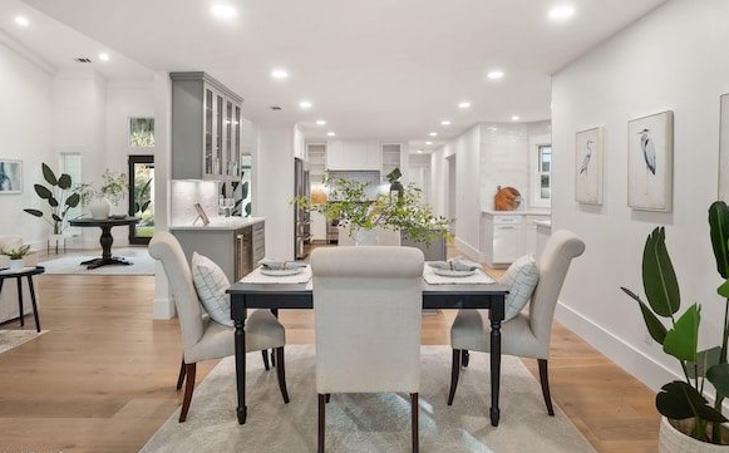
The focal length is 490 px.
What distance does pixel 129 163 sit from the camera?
10.6 m

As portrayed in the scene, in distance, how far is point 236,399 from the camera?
2950 mm

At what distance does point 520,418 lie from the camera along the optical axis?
2693mm

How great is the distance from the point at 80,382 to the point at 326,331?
208 centimetres

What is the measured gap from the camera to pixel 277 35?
3.78 metres

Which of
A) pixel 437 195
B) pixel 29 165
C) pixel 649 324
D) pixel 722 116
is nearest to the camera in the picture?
pixel 649 324

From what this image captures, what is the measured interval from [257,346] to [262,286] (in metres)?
0.36

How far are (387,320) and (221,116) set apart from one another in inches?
159

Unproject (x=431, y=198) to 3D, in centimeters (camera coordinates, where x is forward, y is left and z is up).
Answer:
(1424, -194, 80)

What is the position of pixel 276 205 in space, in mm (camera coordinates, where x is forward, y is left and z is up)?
(8564, 1523, 369)

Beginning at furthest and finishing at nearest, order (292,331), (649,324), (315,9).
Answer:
(292,331) > (315,9) > (649,324)

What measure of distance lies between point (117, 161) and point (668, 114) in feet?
34.3

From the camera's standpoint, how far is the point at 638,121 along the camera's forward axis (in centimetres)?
335

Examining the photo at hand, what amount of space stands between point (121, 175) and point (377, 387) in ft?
30.9

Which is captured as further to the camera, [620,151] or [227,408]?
[620,151]

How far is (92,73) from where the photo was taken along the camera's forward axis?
1015cm

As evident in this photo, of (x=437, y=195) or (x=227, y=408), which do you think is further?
(x=437, y=195)

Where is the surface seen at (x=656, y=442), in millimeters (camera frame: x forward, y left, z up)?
(2424, -1471, -1086)

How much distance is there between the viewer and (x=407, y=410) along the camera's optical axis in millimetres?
2793

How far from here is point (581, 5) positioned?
10.2ft

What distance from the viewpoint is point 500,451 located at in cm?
234

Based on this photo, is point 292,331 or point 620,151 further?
point 292,331

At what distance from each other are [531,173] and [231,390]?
6574 millimetres
